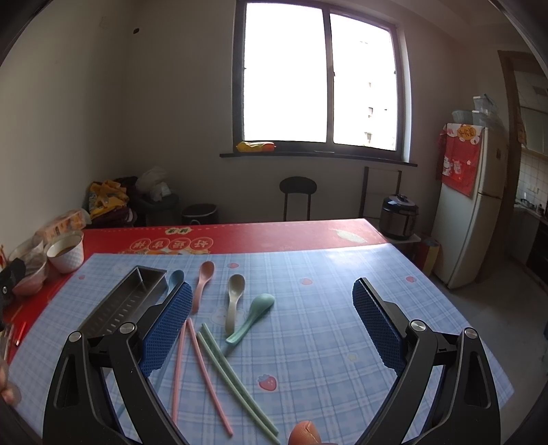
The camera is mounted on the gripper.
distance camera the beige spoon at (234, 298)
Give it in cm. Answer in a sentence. The estimated depth of the beige spoon at (234, 298) from the camera is 38.9 cm.
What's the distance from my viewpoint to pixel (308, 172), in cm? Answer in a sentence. The camera sees pixel (308, 172) at a depth of 142.0 cm.
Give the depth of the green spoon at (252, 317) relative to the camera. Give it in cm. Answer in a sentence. The green spoon at (252, 317) appears at a camera distance of 35.0 cm.
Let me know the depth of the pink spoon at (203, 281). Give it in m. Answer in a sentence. The distance between the lens and the pink spoon at (203, 281) is 0.435 m.
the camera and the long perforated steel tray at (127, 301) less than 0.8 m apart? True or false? true
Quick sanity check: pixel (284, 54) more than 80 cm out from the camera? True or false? true
